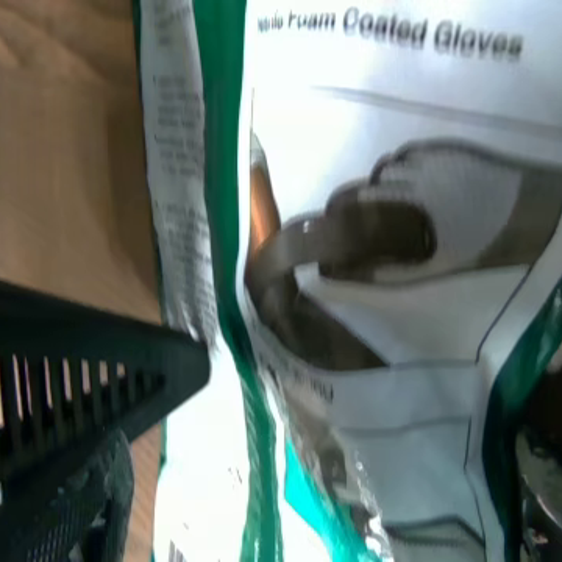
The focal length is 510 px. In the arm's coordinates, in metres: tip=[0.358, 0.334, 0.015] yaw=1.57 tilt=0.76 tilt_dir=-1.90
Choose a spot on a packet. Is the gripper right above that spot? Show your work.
Packet: at (409, 149)
Going straight down, the gripper lands at: (382, 416)
Gap right in the image ≈ 0.011 m
Gap up in the image ≈ 0.058 m
Image right, in the arm's axes = (cos(yaw), sin(yaw)) = (cos(1.57), sin(1.57)) = (0.001, 1.000)
Image up, in the arm's axes = (-sin(yaw), cos(yaw)) = (-1.000, 0.001)
Move = gap right × image right + gap up × image up = 0.011 × (0.001, 1.000) + 0.058 × (-1.000, 0.001) = (-0.058, 0.011) m
Target = tip + move = (0.358, 0.334) + (-0.058, 0.011) = (0.300, 0.345) m
Length of the move = √((-0.058)² + 0.011²) = 0.059 m
Lined up (within 0.02 m)? 0.059 ≥ 0.02, so no
